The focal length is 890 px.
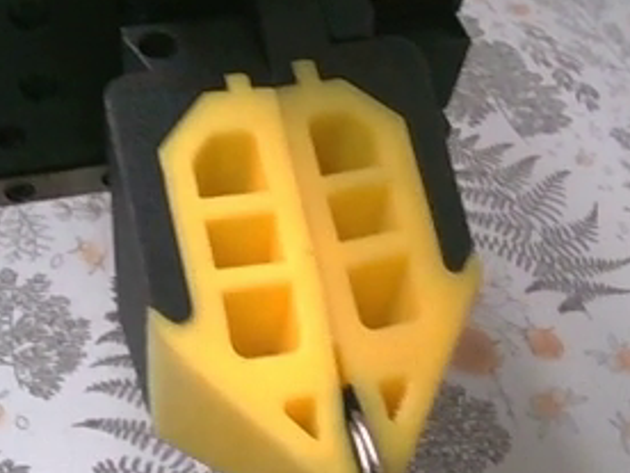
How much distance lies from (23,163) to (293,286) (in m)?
0.067

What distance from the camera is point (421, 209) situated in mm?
136

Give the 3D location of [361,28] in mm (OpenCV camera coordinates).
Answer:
(7, -33, 144)

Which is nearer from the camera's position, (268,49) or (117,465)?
(268,49)

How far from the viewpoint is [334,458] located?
0.122 meters

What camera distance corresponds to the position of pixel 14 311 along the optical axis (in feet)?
1.295

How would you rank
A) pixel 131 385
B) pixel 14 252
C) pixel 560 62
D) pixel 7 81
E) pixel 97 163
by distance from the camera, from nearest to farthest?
pixel 7 81 < pixel 97 163 < pixel 131 385 < pixel 14 252 < pixel 560 62

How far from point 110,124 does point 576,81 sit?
1.776ft

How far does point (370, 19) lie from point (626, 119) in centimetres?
49.3

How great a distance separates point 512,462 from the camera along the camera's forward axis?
15.18 inches

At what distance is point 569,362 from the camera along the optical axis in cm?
43.3

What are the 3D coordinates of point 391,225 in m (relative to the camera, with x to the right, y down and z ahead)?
(0.012, -0.002, 0.137)

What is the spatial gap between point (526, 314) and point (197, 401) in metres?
0.347

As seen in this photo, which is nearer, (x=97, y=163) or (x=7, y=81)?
(x=7, y=81)

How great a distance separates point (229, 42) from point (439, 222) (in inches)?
1.71

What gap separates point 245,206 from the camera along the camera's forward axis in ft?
0.424

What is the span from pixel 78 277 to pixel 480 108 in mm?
288

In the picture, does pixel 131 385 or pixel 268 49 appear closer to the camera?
pixel 268 49

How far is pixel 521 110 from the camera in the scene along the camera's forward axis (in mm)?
583

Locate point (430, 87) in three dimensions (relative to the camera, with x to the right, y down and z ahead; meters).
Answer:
(0.018, -0.023, 0.143)

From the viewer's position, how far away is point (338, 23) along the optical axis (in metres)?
0.144

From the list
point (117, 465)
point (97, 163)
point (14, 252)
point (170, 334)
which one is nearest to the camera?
point (170, 334)

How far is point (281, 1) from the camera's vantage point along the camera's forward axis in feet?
0.469
